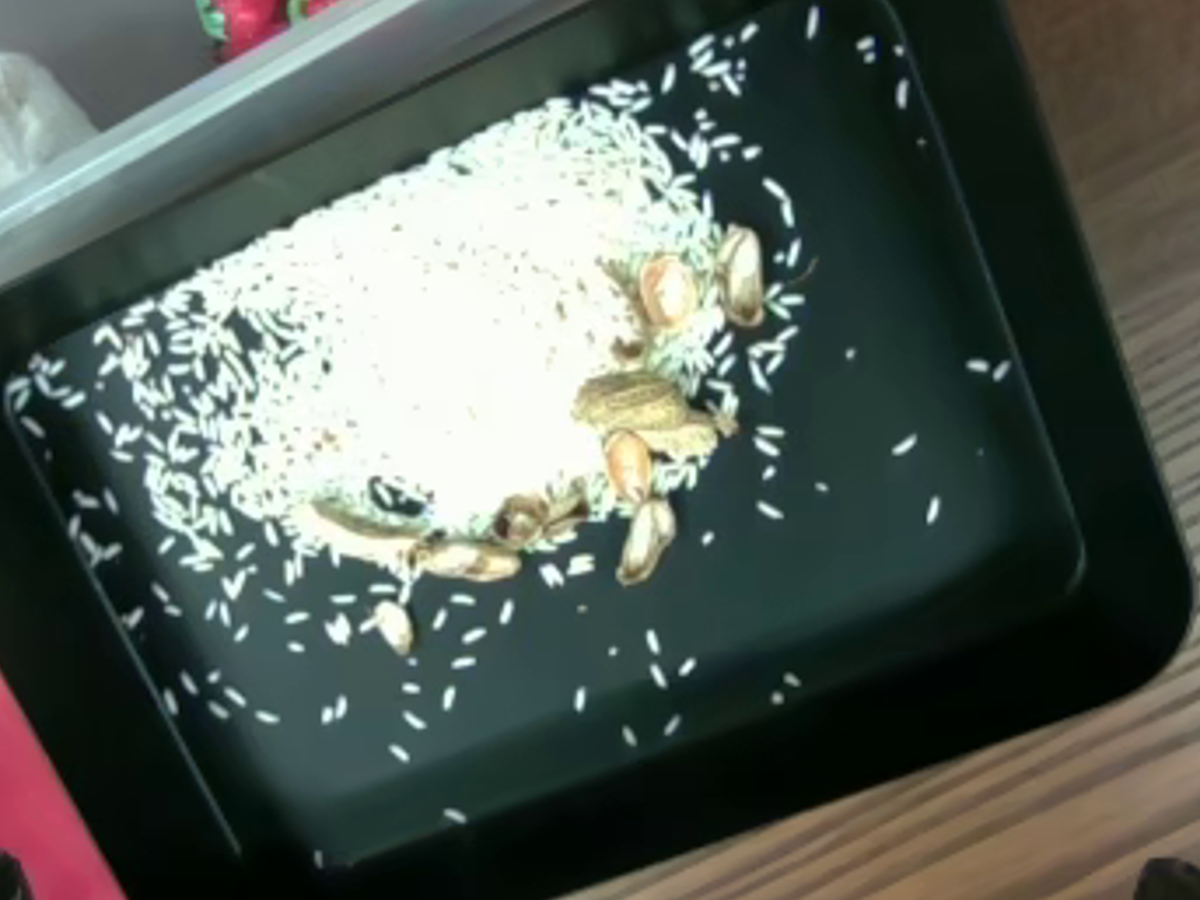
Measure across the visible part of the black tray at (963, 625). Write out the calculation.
Actual span ≈ 27.3 cm
Edges: (37, 728), (1078, 245)
Span in pixels = √((1078 − 37)² + (728 − 245)²) = 1148 px
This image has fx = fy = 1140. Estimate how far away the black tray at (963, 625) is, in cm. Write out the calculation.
Depth = focal length × actual span / span in pixels = 1140 × 27.3 / 1148 = 27.1 cm
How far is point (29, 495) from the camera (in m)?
0.300
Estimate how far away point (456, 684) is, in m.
0.308
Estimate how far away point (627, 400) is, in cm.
28.2
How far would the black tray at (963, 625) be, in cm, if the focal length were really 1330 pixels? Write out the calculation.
Depth = focal length × actual span / span in pixels = 1330 × 27.3 / 1148 = 31.6 cm
